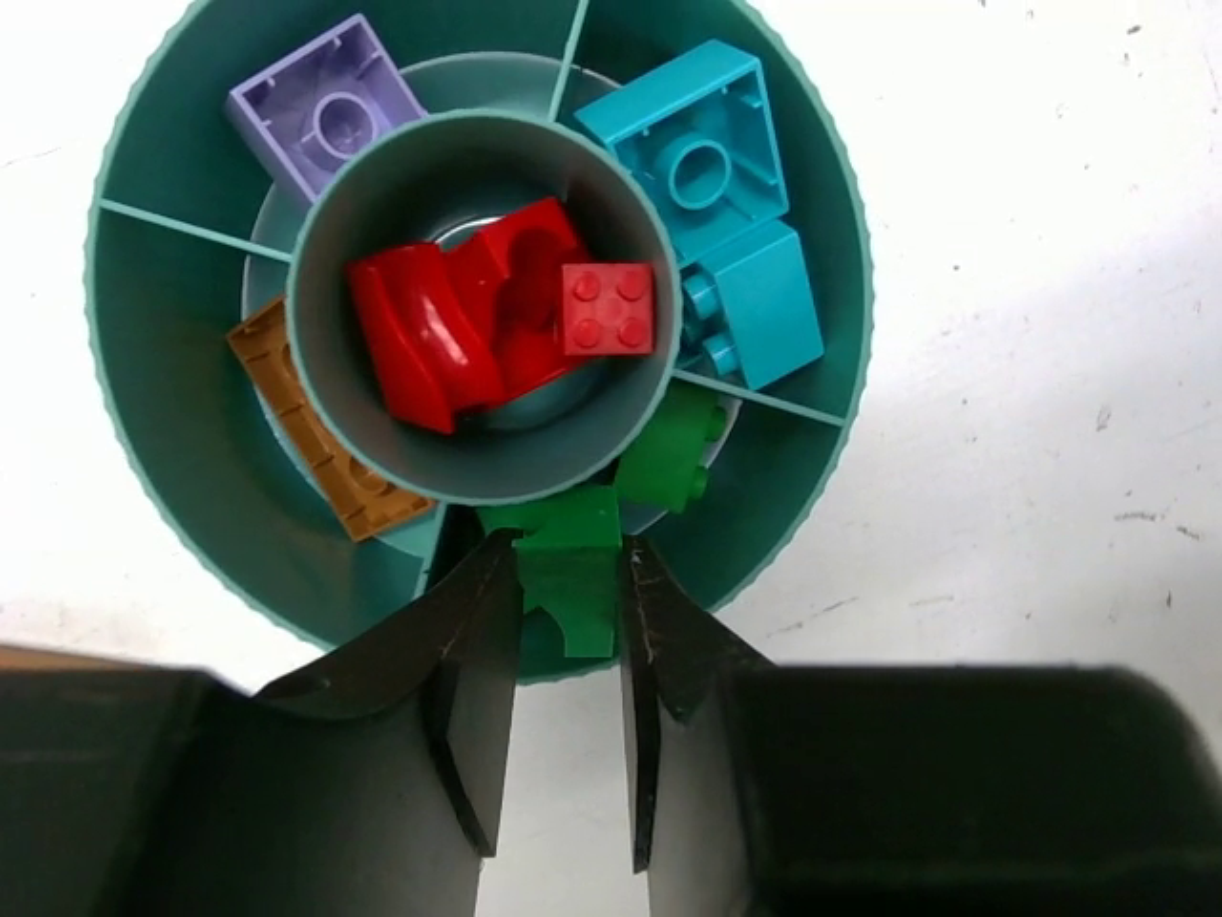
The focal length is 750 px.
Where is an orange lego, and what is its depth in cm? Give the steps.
Pixel: (363, 497)
Opposite edges: (246, 322), (396, 524)
Apparent span = √((396 - 246)² + (524 - 322)²) = 252 px
Real span ≈ 6.2 cm
Depth = focal length · real span / apparent span = 750 · 6.2 / 252 = 18.5 cm
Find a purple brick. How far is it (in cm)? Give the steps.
Pixel: (337, 94)
Opposite edges: (258, 156), (394, 64)
Apparent span = √((394 - 258)² + (156 - 64)²) = 164 px
Real span ≈ 3.3 cm
Depth = focal length · real span / apparent span = 750 · 3.3 / 164 = 15.1 cm
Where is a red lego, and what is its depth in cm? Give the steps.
Pixel: (608, 297)
Opposite edges: (609, 264), (609, 354)
Apparent span = 354 - 264 = 90 px
Real span ≈ 1.5 cm
Depth = focal length · real span / apparent span = 750 · 1.5 / 90 = 12.5 cm
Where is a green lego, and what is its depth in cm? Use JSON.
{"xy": [659, 472], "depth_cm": 18.5}
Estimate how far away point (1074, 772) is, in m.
0.031
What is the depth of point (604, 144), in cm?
13.6
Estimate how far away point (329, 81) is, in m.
0.150
